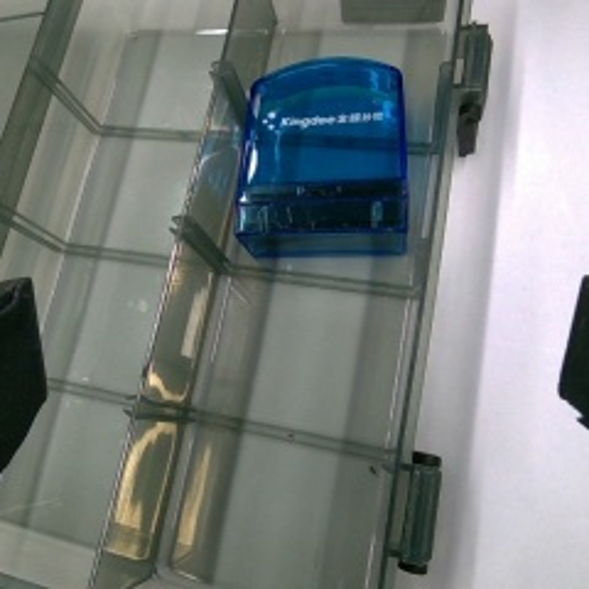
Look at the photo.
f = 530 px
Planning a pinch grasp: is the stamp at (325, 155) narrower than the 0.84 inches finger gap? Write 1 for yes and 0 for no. 0
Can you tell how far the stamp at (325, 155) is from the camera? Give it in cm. 15.7 centimetres
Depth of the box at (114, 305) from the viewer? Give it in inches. 7.3 inches
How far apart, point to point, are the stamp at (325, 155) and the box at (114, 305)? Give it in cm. 8.8 centimetres
